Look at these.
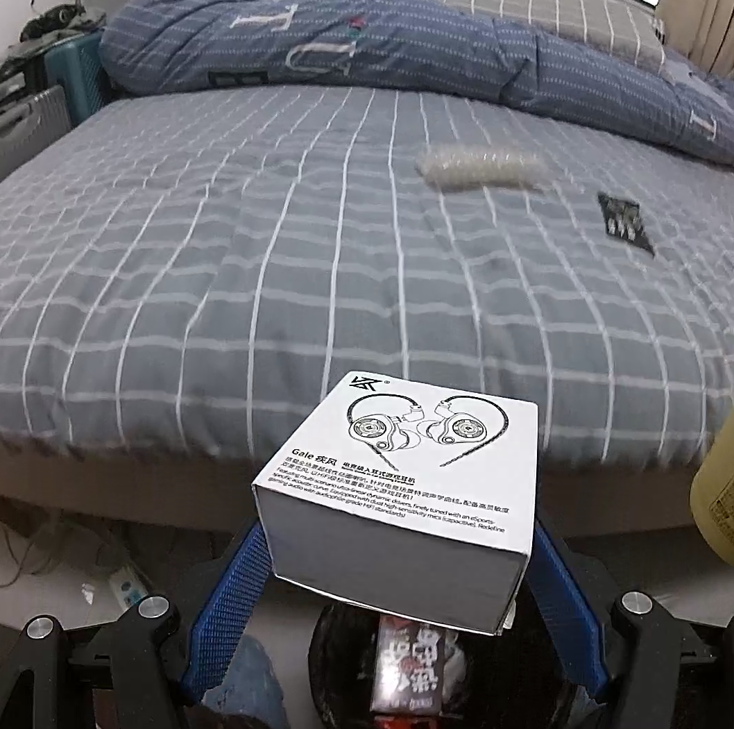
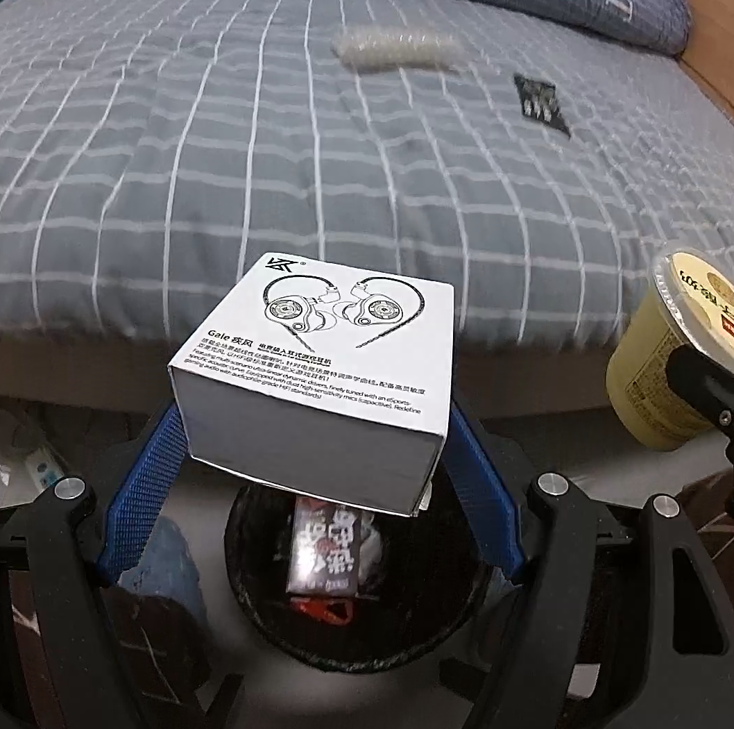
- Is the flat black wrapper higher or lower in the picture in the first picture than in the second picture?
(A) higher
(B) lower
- B
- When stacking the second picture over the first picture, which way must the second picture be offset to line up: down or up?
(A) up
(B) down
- B
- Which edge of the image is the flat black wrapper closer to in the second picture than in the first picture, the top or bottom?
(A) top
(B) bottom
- A
